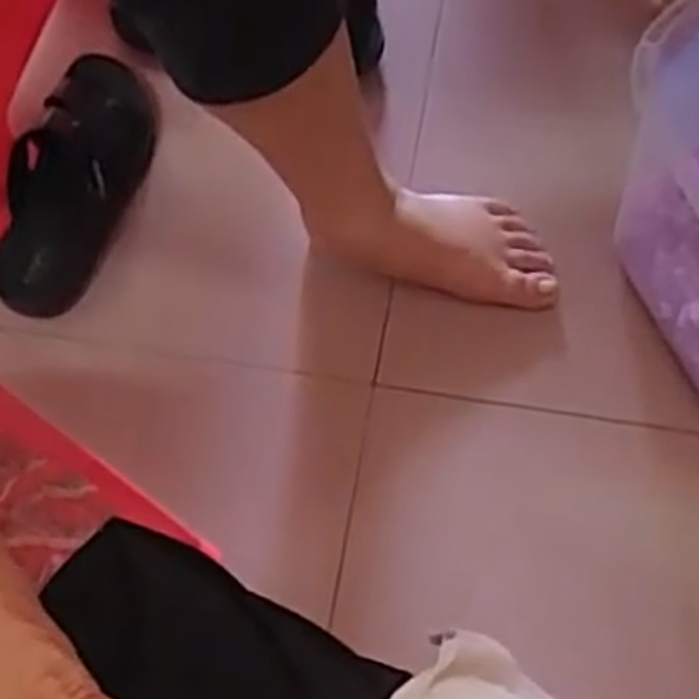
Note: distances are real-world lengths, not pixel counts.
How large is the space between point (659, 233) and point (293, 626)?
58.6cm

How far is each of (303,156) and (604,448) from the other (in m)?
0.347

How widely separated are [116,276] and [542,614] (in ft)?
1.551

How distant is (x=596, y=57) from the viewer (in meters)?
0.903

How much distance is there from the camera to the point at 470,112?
3.327 feet

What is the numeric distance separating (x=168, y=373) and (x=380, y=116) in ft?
1.118

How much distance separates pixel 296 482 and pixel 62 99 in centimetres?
39.4

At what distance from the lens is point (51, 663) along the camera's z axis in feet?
0.932

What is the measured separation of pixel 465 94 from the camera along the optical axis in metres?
1.000

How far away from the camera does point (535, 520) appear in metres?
0.890

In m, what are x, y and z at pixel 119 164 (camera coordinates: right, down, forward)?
(-0.202, -0.162, 0.963)

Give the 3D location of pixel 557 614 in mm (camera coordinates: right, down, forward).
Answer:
(177, 225, 876)

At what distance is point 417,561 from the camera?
90.2 centimetres

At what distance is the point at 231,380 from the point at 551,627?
346 mm

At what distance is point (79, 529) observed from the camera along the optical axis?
43.9 centimetres

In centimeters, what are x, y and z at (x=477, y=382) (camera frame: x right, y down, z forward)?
(11.0, 2.8, 90.4)

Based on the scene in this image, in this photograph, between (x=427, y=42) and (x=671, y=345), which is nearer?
(x=671, y=345)

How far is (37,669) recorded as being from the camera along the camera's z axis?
0.925 feet

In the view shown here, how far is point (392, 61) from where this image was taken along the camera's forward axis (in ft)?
3.278
